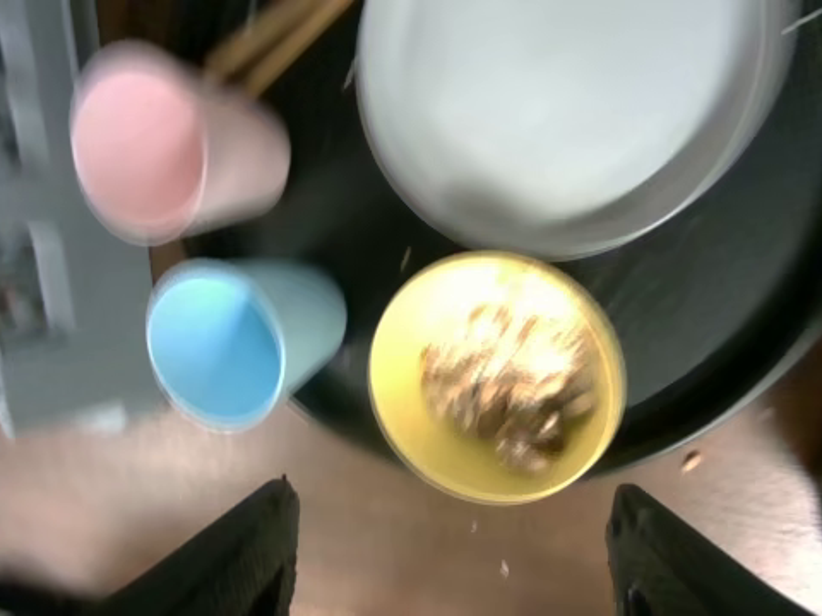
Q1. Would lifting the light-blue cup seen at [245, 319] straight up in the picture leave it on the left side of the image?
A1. Yes

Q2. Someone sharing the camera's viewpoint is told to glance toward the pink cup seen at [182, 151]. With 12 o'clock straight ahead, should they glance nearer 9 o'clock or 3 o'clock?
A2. 9 o'clock

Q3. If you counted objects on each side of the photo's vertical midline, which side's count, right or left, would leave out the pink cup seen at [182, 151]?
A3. Right

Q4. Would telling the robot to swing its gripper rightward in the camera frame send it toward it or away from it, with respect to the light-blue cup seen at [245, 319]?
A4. Away from it

